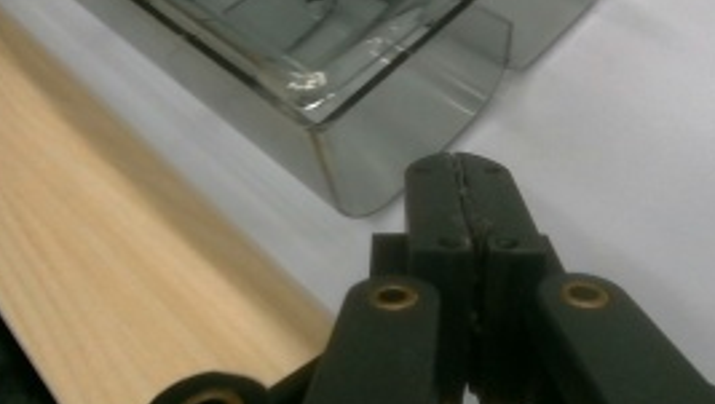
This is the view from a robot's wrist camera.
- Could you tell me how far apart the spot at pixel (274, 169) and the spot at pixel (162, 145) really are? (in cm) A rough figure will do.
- 4 cm
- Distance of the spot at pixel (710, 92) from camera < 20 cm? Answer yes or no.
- yes
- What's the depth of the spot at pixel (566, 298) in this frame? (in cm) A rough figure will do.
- 7 cm
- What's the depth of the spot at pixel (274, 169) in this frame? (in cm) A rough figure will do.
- 16 cm
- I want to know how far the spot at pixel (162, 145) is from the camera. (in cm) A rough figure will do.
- 17 cm
